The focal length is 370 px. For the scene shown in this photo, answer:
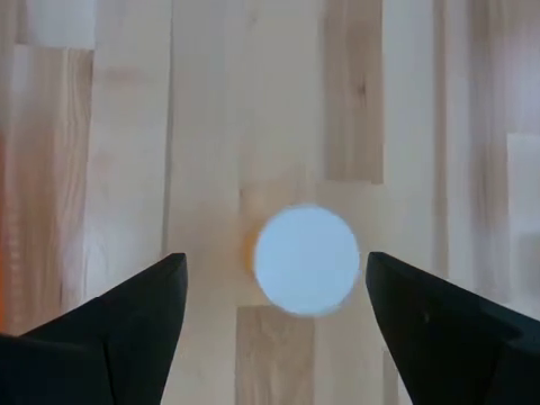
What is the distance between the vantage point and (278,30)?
22.7 cm

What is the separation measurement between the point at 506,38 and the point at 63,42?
0.937ft

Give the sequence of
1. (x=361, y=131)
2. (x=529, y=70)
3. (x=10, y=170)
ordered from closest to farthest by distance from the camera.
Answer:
(x=10, y=170)
(x=361, y=131)
(x=529, y=70)

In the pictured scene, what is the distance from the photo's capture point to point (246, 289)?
0.211m

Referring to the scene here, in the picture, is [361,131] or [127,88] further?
[361,131]

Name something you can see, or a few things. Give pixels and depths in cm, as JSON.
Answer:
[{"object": "standing pill bottle", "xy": [305, 258], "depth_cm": 15.2}]

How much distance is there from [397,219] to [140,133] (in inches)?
6.48

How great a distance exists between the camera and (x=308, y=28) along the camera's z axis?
23.1cm

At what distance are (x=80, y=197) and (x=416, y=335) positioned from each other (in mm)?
184

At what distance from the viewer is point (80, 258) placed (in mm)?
196

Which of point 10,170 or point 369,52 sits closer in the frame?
point 10,170

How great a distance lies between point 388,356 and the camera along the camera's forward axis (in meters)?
0.224

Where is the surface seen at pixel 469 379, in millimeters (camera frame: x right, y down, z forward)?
(36, 32, 67)

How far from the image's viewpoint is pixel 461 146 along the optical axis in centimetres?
24.4

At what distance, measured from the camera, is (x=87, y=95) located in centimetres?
20.3

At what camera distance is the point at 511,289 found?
242mm

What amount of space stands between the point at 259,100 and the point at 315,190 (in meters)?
0.064

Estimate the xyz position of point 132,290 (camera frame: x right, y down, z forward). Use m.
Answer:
(-0.030, 0.019, 0.077)
